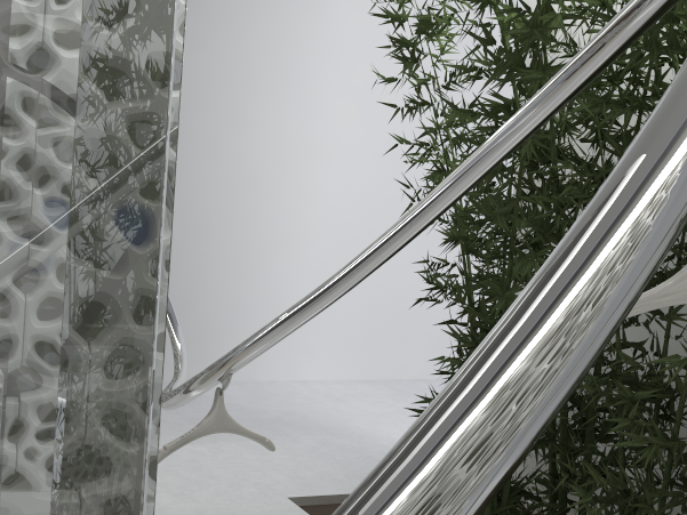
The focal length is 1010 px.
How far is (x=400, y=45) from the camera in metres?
4.98

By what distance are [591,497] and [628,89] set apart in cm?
160

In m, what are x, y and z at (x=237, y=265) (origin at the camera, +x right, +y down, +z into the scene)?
(-0.92, 0.07, 8.78)

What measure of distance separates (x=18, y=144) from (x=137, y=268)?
236 millimetres

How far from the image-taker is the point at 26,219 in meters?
1.36

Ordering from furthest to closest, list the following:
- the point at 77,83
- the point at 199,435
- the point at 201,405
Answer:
the point at 201,405, the point at 199,435, the point at 77,83

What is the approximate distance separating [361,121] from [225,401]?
2897 millimetres

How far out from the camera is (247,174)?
877 cm

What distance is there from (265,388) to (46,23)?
734 centimetres

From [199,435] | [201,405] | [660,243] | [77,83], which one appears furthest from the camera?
[201,405]

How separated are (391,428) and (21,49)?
20.2 feet

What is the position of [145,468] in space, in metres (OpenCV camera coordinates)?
(-0.28, 0.30, 1.45)

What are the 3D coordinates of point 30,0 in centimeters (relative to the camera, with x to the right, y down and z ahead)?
(-42, -35, 134)

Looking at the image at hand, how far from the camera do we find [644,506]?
3.50m

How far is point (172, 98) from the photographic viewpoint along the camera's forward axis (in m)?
1.43

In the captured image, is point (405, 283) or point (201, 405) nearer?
point (201, 405)

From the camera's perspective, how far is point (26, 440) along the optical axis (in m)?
1.38

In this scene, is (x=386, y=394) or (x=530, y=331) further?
(x=386, y=394)

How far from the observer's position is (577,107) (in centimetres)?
380

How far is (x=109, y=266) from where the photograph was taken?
141cm

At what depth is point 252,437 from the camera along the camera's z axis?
3.07 meters

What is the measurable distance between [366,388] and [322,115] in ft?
8.01

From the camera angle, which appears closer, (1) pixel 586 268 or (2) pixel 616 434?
(1) pixel 586 268
